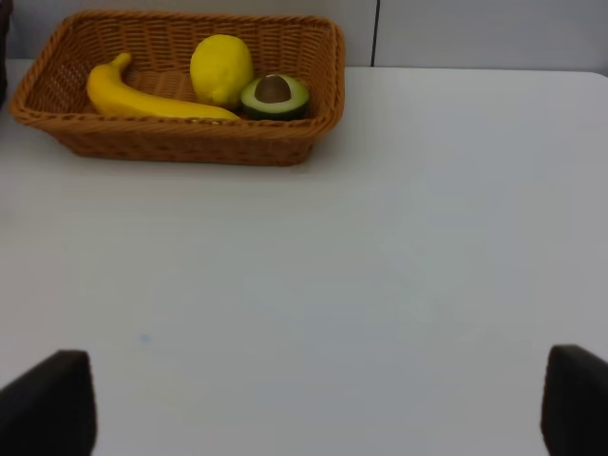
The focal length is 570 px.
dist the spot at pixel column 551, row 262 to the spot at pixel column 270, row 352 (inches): 9.4
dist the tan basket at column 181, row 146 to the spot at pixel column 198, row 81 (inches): 3.0
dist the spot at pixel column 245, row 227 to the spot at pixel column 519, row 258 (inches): 9.0
